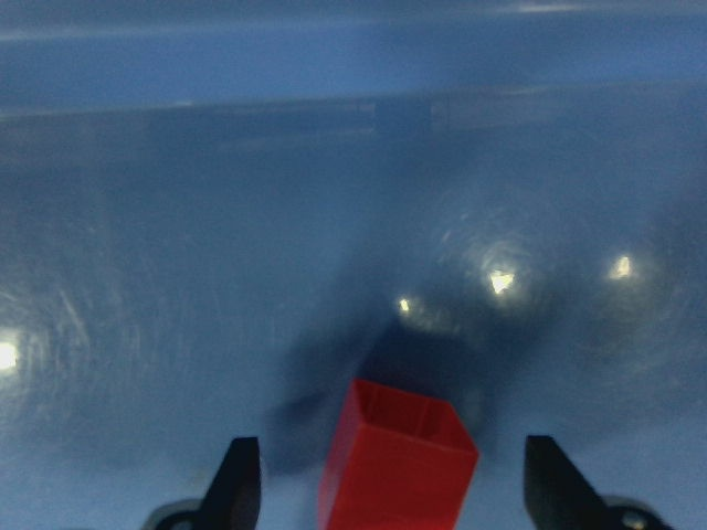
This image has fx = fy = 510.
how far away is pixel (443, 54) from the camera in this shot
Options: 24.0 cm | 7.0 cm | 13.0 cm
13.0 cm
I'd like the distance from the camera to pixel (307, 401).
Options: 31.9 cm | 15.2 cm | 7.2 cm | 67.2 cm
15.2 cm
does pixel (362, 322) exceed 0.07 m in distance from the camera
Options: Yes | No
Yes
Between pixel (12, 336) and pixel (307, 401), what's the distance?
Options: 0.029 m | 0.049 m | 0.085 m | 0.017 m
0.085 m
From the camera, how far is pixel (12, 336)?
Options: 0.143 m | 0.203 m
0.143 m
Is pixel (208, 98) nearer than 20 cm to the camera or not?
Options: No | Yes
Yes
